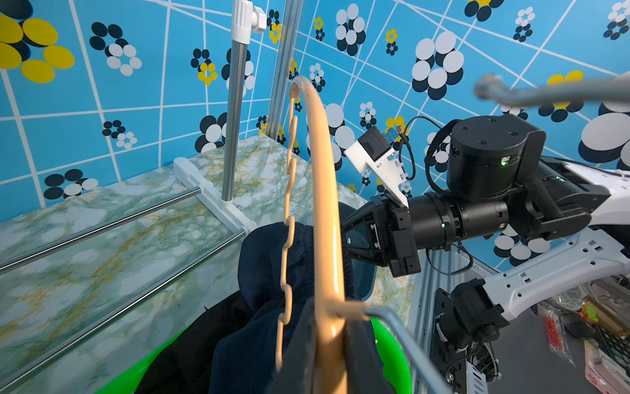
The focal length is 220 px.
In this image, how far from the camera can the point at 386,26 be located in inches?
23.80

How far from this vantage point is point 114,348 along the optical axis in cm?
31.4

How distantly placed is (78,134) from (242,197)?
0.329 m

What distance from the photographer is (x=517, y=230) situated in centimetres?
23.6

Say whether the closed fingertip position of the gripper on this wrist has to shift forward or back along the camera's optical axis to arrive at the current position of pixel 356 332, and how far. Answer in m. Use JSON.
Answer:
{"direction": "back", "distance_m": 0.022}

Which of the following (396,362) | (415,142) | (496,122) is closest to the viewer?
(496,122)

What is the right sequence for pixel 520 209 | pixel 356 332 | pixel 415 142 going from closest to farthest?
pixel 356 332
pixel 520 209
pixel 415 142

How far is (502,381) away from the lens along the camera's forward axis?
455 millimetres

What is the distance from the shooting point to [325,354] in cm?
7.5

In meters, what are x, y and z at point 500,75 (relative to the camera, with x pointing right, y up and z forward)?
(0.422, 0.249, 0.533)

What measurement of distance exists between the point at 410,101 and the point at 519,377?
0.660 meters

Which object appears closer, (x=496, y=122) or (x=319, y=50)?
(x=496, y=122)

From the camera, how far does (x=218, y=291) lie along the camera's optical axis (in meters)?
0.411

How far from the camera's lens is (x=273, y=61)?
75.2 cm

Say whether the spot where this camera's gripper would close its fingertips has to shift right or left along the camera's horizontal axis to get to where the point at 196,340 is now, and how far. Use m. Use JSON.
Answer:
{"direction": "left", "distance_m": 0.144}

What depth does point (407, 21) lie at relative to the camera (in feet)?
1.901

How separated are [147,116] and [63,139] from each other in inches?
5.55

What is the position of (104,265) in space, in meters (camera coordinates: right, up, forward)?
(-0.387, -0.131, 0.384)

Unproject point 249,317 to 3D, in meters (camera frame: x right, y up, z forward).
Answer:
(-0.096, -0.156, 0.279)

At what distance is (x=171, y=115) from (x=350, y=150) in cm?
52.9

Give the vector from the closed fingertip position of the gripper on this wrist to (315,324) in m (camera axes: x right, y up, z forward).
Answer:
(-0.003, 0.004, -0.017)

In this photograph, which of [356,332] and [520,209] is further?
[520,209]

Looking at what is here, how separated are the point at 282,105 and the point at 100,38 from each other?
520 millimetres

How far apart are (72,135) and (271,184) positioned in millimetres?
418

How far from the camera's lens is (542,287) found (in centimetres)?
36.3

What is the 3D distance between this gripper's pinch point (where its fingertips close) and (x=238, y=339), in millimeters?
183

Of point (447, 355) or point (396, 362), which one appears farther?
point (447, 355)
